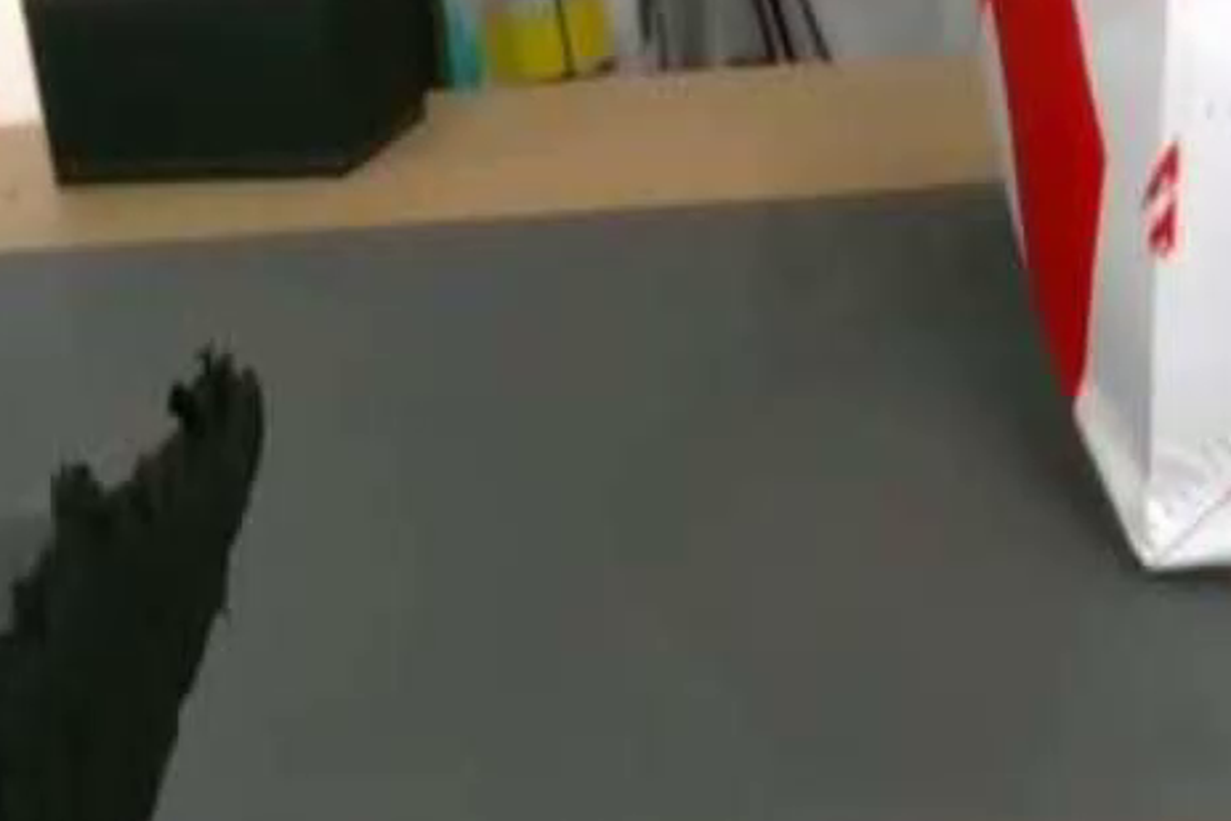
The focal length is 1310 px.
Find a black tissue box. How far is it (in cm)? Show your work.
Pixel: (267, 62)
Opposite edges: (37, 80), (431, 44)
Size in pixels = √((431 - 37)² + (80 - 44)²) = 396 px
Actual size ≈ 23.8 cm
Distance = focal length · actual size / size in pixels = 1310 · 23.8 / 396 = 78.7 cm
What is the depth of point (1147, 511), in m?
0.358
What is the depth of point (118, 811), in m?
0.097
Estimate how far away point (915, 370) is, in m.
0.487
